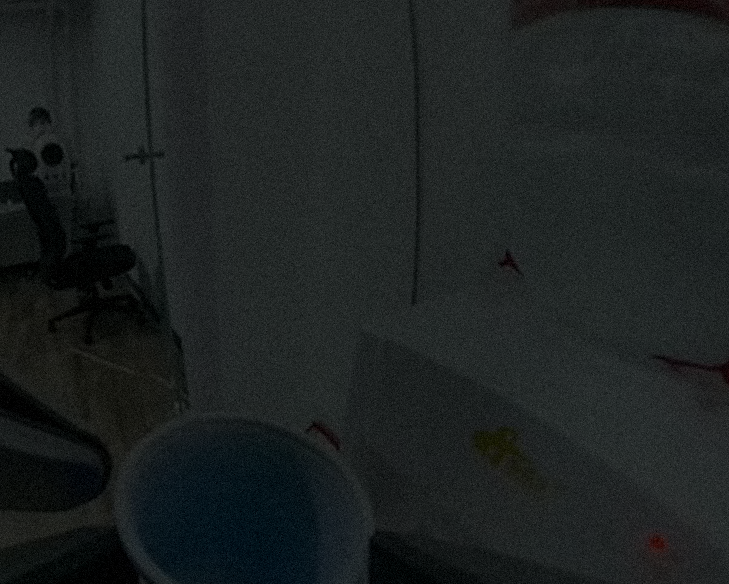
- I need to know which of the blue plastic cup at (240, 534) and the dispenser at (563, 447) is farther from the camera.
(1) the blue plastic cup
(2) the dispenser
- 2
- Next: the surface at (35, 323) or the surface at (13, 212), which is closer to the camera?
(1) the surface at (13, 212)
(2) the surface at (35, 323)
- 2
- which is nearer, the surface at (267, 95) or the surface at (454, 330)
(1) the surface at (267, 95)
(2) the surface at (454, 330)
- 2
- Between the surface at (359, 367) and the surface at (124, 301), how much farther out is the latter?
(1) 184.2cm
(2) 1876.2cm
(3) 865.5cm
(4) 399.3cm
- 1
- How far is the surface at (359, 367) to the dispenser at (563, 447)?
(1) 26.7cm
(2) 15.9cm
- 2
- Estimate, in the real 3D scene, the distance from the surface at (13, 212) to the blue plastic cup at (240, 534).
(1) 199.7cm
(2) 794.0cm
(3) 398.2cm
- 3
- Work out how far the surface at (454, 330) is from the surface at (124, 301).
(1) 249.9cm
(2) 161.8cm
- 1
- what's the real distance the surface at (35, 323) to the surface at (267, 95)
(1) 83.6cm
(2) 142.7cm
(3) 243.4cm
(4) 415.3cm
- 3
